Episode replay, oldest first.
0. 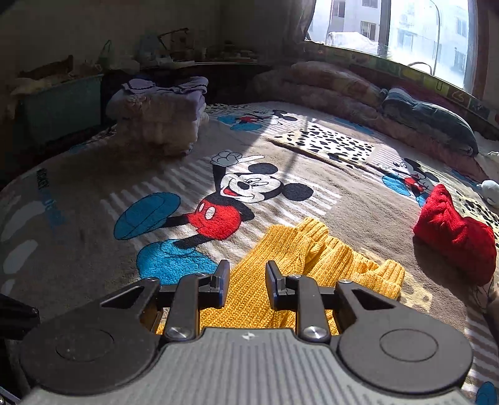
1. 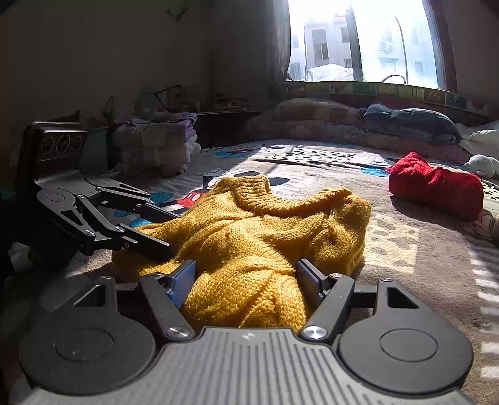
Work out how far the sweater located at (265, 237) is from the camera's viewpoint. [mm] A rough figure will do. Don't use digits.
one hundred fifty-nine millimetres
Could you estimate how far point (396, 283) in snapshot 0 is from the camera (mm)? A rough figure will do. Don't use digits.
two hundred thirty-eight millimetres
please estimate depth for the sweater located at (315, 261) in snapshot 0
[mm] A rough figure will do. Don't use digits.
two hundred seventy-six millimetres
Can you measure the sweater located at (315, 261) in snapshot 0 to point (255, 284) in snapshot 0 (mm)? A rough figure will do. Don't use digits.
one hundred two millimetres
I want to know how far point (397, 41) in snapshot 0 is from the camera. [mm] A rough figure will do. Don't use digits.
one thousand fifteen millimetres
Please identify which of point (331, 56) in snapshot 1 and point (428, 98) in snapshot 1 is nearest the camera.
point (428, 98) in snapshot 1
